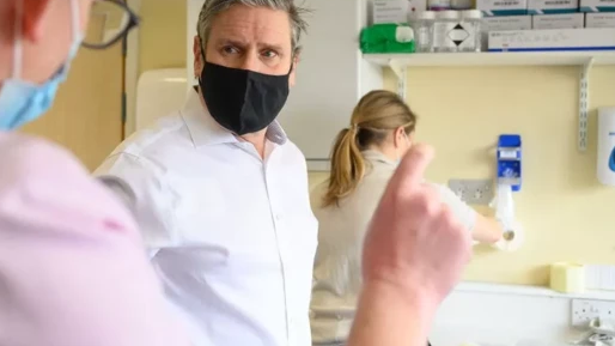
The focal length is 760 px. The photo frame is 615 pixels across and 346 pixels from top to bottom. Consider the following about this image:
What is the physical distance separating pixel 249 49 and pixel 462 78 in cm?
139

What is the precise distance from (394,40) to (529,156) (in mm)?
657

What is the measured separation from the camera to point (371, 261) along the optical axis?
0.70 metres

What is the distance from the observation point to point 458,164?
284cm

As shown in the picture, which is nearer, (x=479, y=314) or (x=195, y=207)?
(x=195, y=207)

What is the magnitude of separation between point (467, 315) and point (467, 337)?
131 millimetres

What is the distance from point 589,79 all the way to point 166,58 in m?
1.67

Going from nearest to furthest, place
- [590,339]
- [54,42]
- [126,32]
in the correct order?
[54,42]
[126,32]
[590,339]

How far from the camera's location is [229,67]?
1.65 meters

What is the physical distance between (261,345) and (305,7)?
1.47 meters

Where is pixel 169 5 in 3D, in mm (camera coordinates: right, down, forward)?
(-581, -704, 3191)

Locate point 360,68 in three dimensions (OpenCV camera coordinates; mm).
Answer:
(185, -361, 2644)

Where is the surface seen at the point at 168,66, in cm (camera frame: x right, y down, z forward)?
(-58, -45, 318)

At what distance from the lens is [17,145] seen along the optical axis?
1.54ft

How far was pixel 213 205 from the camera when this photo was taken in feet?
4.96

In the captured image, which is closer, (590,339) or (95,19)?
(95,19)

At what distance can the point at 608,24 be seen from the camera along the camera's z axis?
2.57 m

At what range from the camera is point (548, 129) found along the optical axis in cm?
275

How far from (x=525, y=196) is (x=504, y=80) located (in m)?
0.43

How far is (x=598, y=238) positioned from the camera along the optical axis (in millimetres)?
2703

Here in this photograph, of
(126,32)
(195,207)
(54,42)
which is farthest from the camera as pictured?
(195,207)

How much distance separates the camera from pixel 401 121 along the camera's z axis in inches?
94.4

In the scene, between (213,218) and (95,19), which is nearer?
(95,19)
